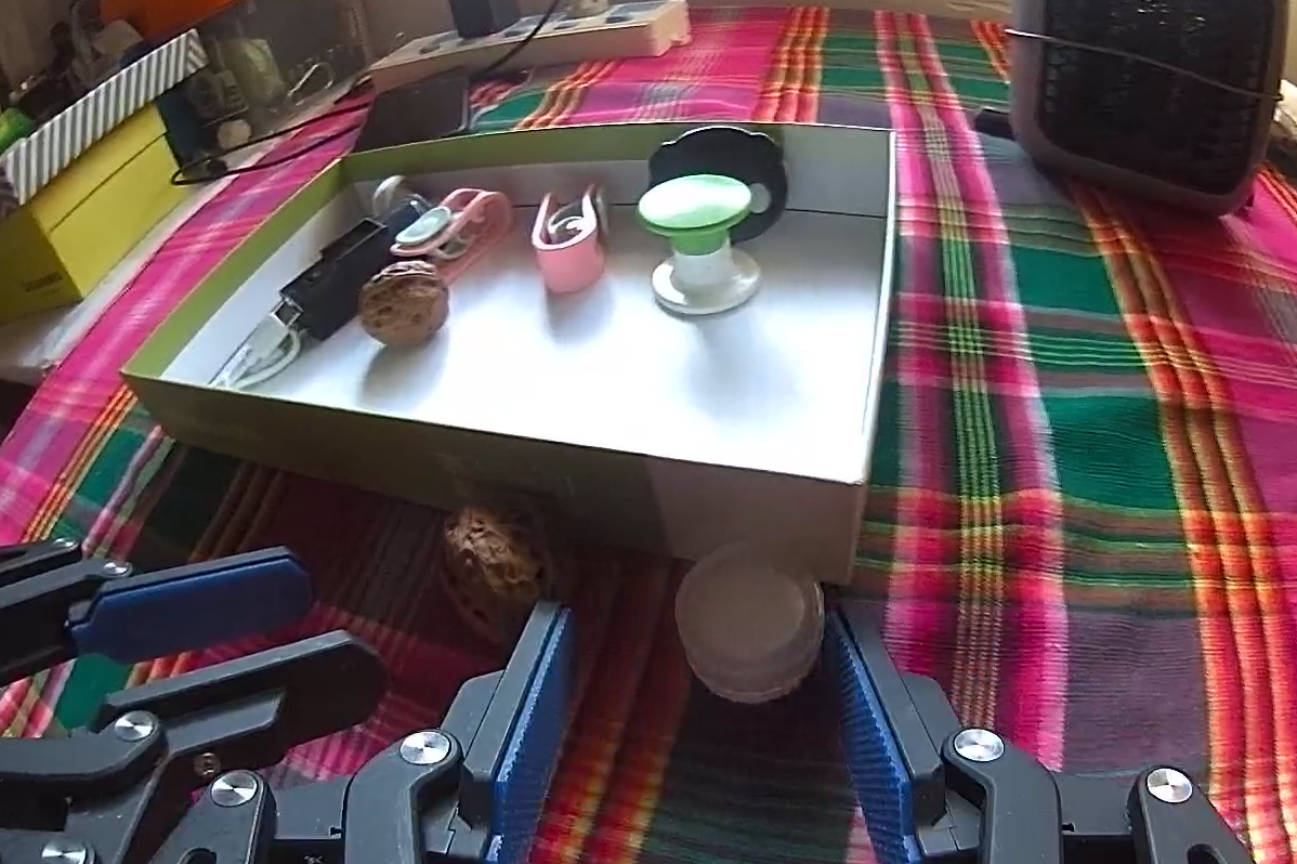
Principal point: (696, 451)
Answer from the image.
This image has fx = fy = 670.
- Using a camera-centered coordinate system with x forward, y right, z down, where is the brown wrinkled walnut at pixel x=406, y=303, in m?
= (0.190, -0.089, -0.046)
